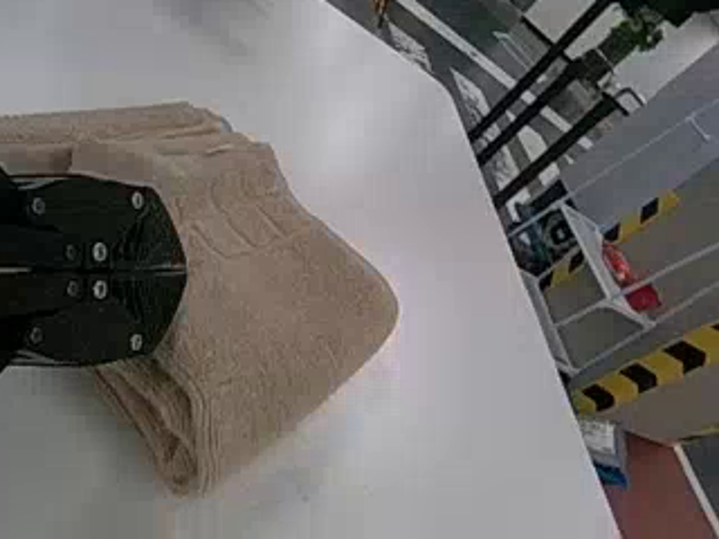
the point at column 468, row 81 depth value: 4.58m
camera-to-point at column 571, row 380 distance: 2.19m
camera range to the point at column 650, row 72: 8.15m
more remote of the point at column 288, row 439 and the point at column 358, row 227: the point at column 358, row 227
Distance (the point at column 636, row 207, the point at column 468, row 81): 2.77m
